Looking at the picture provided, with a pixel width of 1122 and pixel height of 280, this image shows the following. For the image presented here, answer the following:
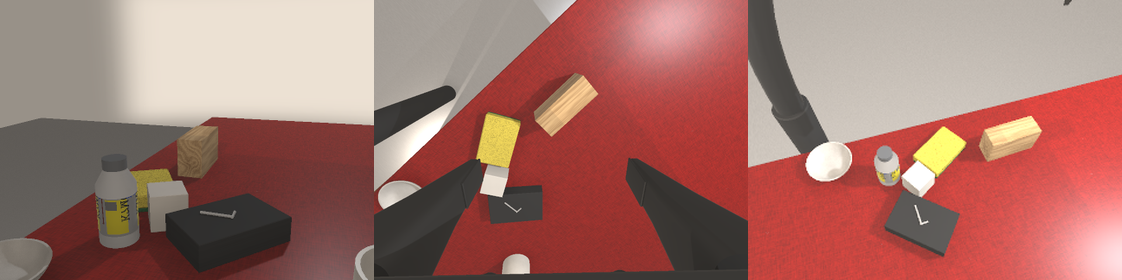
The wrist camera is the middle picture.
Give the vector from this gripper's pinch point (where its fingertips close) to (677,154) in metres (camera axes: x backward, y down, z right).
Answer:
(-0.444, 0.020, 0.319)

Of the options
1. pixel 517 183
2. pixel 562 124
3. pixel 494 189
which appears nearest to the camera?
pixel 562 124

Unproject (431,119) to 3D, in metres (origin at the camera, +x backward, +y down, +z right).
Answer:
(-1.325, -0.124, -0.795)

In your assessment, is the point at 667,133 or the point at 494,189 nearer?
the point at 494,189

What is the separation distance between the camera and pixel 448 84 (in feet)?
4.16

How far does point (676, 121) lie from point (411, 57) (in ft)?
4.44

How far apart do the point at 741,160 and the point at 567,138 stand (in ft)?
1.72

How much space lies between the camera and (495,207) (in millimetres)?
518

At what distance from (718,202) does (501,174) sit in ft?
2.17

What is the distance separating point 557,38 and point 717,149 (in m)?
0.53

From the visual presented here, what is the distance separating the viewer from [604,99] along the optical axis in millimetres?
498

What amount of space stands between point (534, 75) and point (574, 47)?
10.1cm

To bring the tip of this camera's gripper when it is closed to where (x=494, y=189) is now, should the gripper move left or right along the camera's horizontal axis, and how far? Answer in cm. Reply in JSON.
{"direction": "left", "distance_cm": 14.4}

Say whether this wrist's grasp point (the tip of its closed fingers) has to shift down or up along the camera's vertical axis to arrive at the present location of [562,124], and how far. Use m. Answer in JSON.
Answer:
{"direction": "up", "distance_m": 0.050}

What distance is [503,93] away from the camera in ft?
1.50

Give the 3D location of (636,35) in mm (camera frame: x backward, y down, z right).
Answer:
(-457, -222, 159)

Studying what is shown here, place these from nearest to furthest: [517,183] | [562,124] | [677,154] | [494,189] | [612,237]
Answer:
[562,124]
[494,189]
[517,183]
[677,154]
[612,237]

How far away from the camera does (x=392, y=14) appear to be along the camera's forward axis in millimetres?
1111

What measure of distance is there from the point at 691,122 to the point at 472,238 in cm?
65.1

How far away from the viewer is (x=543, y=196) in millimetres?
567

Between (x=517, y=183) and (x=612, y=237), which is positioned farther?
(x=612, y=237)

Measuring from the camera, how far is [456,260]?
598 mm

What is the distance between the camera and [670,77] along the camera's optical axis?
1.650ft

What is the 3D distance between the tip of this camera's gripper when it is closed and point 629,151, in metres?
0.46

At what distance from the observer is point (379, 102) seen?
124.7 cm

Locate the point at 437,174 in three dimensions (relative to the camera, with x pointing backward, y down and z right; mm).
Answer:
(-501, 81, -286)

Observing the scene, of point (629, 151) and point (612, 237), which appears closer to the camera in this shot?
point (629, 151)
